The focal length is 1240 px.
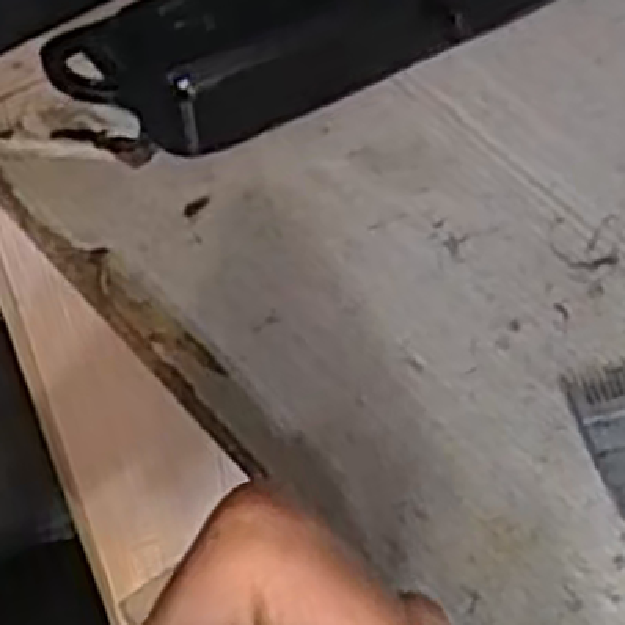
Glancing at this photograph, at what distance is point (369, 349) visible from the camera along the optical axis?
0.907ft

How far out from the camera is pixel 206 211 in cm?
30.2

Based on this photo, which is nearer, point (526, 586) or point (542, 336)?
point (526, 586)

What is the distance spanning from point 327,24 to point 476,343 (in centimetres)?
8.7

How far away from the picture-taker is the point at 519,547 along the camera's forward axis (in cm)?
24.8

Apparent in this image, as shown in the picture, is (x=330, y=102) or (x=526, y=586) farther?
(x=330, y=102)

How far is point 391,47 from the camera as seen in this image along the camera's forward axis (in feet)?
1.04

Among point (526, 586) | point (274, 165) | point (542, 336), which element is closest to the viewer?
point (526, 586)

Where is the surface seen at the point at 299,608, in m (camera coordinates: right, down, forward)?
(-0.002, 0.039, 0.160)

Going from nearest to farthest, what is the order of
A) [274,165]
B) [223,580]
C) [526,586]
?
[223,580] → [526,586] → [274,165]

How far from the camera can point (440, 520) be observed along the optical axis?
0.25 m

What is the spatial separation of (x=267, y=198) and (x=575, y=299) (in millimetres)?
78

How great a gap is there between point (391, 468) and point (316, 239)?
0.214 ft

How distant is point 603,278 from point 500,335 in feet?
0.10

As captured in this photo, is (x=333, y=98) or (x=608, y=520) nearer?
(x=608, y=520)

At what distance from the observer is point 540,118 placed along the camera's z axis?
320 mm

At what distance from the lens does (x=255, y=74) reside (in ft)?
0.98

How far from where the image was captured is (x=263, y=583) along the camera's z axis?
0.16 m

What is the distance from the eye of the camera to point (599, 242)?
295mm

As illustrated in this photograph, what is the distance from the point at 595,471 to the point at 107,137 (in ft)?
0.49

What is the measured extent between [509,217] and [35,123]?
119 millimetres

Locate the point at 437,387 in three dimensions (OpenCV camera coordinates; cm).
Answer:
(2.7, 1.6, 27.1)

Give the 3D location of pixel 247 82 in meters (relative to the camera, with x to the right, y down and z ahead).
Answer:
(-0.015, -0.054, 0.298)
